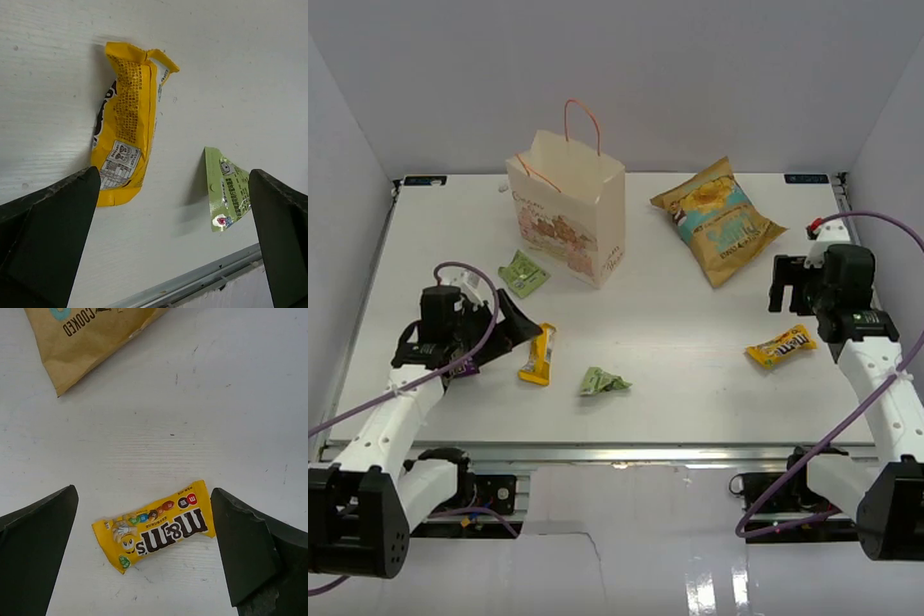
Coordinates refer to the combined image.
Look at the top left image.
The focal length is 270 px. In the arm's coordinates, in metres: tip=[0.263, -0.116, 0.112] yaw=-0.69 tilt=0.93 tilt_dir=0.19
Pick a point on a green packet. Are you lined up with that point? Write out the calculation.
Green packet: pixel (226, 186)
Going straight down, the gripper lands at: (107, 147)
Gap right in the image ≈ 0.127 m
Gap up in the image ≈ -0.060 m
Image right, in the arm's axes = (cos(yaw), sin(yaw)) = (cos(-0.69), sin(-0.69)) = (0.771, -0.637)
Image up, in the arm's axes = (-sin(yaw), cos(yaw)) = (0.637, 0.771)
Move = gap right × image right + gap up × image up = 0.127 × (0.771, -0.637) + (-0.060) × (0.637, 0.771) = (0.060, -0.127) m
Goal = tip + move = (0.263, -0.116) + (0.060, -0.127) = (0.323, -0.243) m
Distance to move = √(0.060² + (-0.127)²) = 0.140 m
Lined up (within 0.02 m)? 0.140 ≥ 0.02, so no
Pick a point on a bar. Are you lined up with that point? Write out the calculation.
Bar: pixel (127, 120)
Going straight down, the gripper lands at: (107, 147)
Gap right in the image ≈ 0.011 m
Gap up in the image ≈ 0.022 m
Image right, in the arm's axes = (cos(yaw), sin(yaw)) = (cos(-0.69), sin(-0.69)) = (0.771, -0.637)
Image up, in the arm's axes = (-sin(yaw), cos(yaw)) = (0.637, 0.771)
Move = gap right × image right + gap up × image up = 0.011 × (0.771, -0.637) + 0.022 × (0.637, 0.771) = (0.022, 0.010) m
Goal = tip + move = (0.263, -0.116) + (0.022, 0.010) = (0.285, -0.106) m
Distance to move = √(0.022² + 0.010²) = 0.024 m
Lined up (within 0.02 m)? 0.024 ≥ 0.02, so no
